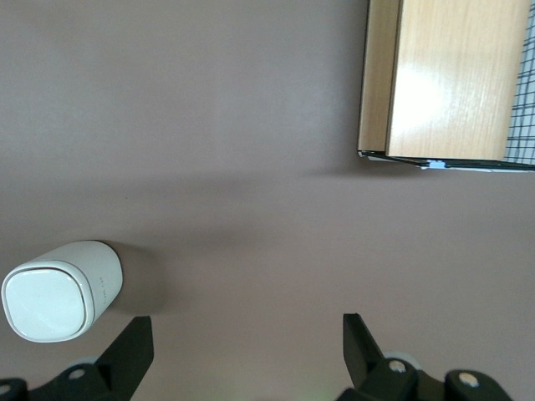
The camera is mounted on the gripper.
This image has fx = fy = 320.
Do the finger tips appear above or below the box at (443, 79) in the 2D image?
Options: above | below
below
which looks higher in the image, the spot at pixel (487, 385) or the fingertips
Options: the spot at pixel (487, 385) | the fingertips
the fingertips
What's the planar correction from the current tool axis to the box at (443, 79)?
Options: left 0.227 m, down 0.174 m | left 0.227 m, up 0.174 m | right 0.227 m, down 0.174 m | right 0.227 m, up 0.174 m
right 0.227 m, up 0.174 m
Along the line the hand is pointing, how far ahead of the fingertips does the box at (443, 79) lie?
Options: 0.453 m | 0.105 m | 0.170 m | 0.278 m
0.278 m
